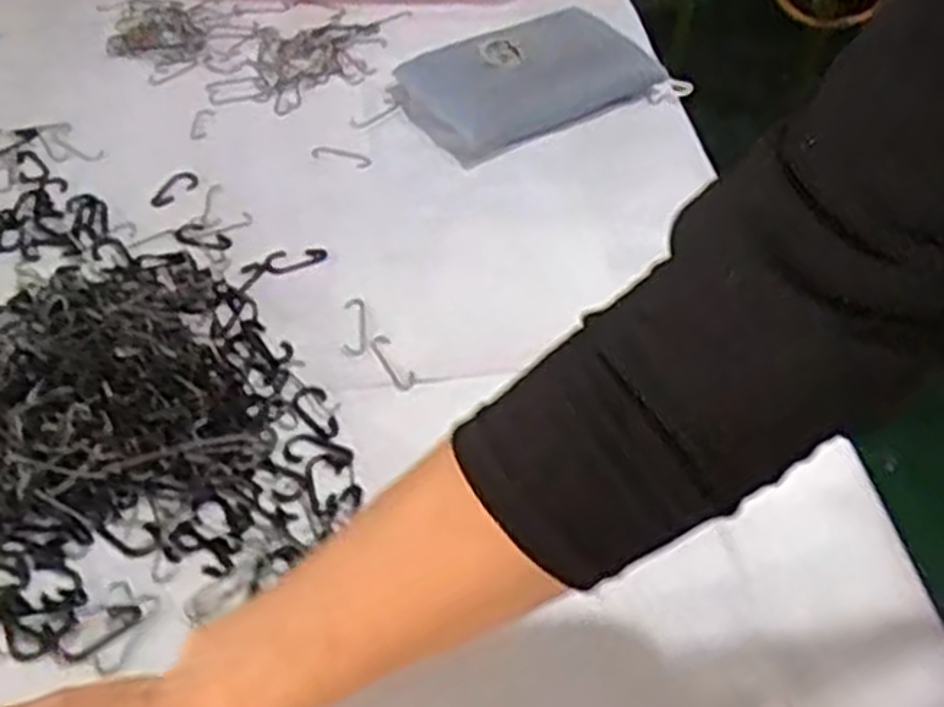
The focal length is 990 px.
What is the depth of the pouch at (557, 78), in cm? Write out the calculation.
Edge pixels: (392, 94), (687, 86)
Actual span ~ 21.1 cm
Span in pixels = sqrt((687 - 392)**2 + (94 - 86)**2) = 295 px
Distance = focal length * actual span / span in pixels = 990 * 21.1 / 295 = 70.8 cm
